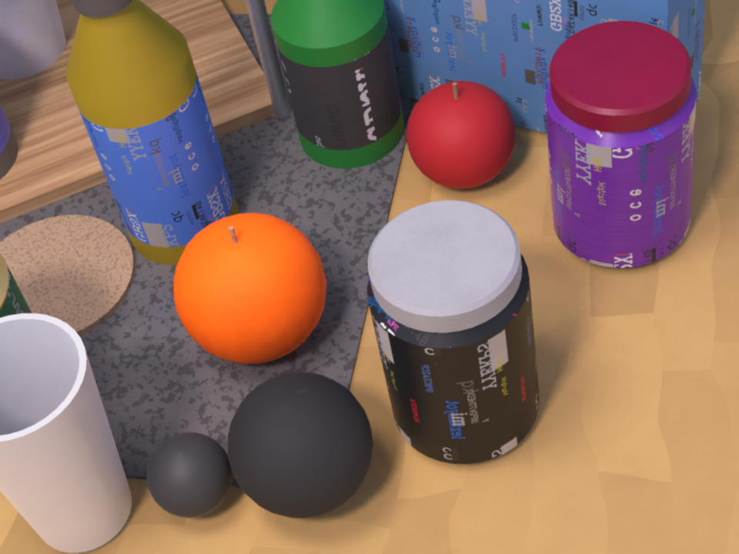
Figure out the depth difference between the coaster at (71, 268) and the closer spot at (399, 255)
(in cm) Roughly is fine.
17 centimetres.
Figure out the depth difference between the spot at (703, 225) and the closer spot at (728, 485)
(in cm) Roughly is fine.
10 centimetres.
Figure out the depth difference between the spot at (606, 256) and the closer jar at (455, 330)
(in cm) Roughly is fine.
13 centimetres.
Could you estimate how far the ball at (188, 475) is from the camera? (in cm) Roughly is fine.
It's roughly 65 centimetres from the lens.
For this image, determine the depth of the spot at (646, 51). (in cm) Roughly is fine.
Depth: 68 centimetres.
Going by depth from the camera, is the spot at (71, 105) the nearer one relative to the spot at (620, 79)?
No
How long would a straight line from the ball at (188, 475) to the spot at (620, 79) be? (in cm) Roughly is fine.
Straight line: 27 centimetres.
What's the length of the vector from the spot at (399, 255) to the coaster at (71, 268)? (in cm) Roughly is fine.
About 25 centimetres apart.
